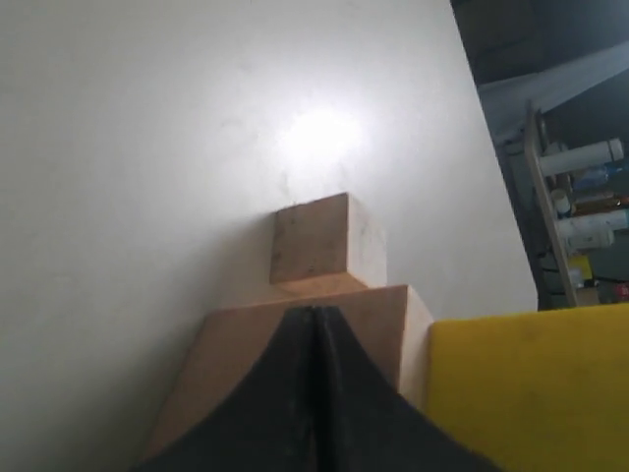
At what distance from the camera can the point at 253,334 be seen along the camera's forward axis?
15.6cm

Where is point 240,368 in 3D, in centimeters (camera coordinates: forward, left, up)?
(14.8, 2.2, -4.7)

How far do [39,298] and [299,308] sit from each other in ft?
0.228

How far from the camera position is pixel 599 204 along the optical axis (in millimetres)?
1806

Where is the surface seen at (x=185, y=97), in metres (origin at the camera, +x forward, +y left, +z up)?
(0.192, 0.050, 0.046)

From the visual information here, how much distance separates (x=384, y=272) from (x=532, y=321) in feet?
0.315

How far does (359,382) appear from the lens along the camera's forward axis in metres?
0.082

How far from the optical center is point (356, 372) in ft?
0.281

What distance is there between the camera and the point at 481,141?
0.713 metres

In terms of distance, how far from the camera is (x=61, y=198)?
139 millimetres

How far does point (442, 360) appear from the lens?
0.136 meters

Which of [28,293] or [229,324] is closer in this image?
[28,293]

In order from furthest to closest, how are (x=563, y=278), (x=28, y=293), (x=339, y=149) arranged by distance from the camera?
(x=563, y=278) → (x=339, y=149) → (x=28, y=293)

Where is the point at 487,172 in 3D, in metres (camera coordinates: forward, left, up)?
(0.706, -0.255, 0.061)

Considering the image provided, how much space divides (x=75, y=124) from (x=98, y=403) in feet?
0.267

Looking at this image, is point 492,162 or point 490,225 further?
point 492,162

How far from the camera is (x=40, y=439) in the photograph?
12.0 cm

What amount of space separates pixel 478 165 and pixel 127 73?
22.19 inches

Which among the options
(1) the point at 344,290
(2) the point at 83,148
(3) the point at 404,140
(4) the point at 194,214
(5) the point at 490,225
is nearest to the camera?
(2) the point at 83,148

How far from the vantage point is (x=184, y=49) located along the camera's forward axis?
0.650 ft

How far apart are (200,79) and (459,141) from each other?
0.453 metres

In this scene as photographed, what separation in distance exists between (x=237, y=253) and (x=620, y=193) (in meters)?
2.211

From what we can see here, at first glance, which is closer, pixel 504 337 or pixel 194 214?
pixel 504 337
